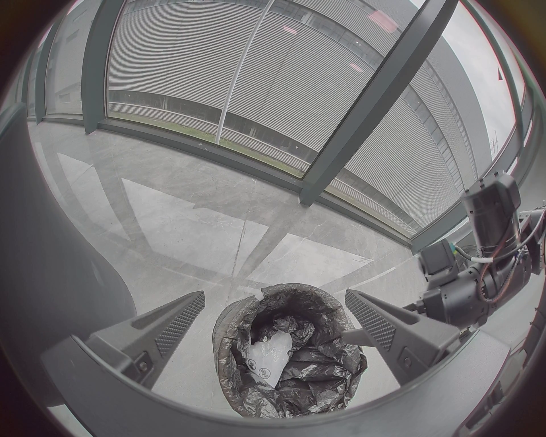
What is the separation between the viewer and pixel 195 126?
643 millimetres

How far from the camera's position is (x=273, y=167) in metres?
0.818

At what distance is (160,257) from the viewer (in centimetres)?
35.9

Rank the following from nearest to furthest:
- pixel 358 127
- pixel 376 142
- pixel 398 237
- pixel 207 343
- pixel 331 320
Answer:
pixel 331 320, pixel 207 343, pixel 358 127, pixel 376 142, pixel 398 237

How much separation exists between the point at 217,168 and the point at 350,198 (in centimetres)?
85.7

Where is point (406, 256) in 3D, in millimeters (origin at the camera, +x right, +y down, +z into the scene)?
(1276, 363, 1085)

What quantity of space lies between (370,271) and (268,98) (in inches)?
40.85

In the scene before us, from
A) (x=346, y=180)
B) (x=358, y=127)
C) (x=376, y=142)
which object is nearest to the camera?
(x=358, y=127)

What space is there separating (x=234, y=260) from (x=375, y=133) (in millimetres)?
882

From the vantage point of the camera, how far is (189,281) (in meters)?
0.362

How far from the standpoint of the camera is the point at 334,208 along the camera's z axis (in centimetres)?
92.0

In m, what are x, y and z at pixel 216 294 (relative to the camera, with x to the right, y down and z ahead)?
(-0.160, 0.214, 0.374)

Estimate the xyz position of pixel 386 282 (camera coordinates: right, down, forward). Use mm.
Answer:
(700, 393, 723)

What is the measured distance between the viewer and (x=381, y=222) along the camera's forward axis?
3.585ft

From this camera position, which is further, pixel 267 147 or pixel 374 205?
pixel 374 205

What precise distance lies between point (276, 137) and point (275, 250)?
0.550m

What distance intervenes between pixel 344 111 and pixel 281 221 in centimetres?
60.8

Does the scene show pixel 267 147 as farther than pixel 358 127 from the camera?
Yes

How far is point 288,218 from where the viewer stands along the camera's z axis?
69.3 cm

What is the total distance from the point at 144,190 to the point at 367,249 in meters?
1.201

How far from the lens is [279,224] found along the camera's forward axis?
0.641 metres

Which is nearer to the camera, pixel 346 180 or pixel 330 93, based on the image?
pixel 330 93

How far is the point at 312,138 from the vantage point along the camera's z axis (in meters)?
0.681
